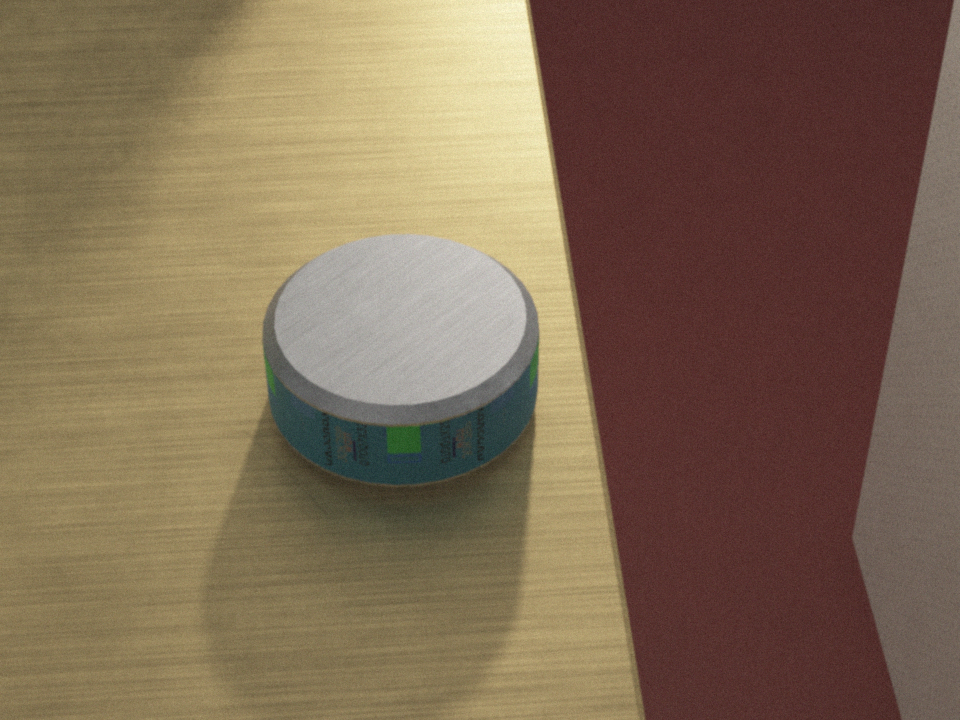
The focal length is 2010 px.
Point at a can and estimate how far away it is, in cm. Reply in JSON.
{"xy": [401, 360], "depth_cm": 60.1}
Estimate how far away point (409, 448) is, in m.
0.594
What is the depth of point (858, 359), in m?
1.837
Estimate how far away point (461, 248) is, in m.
0.638
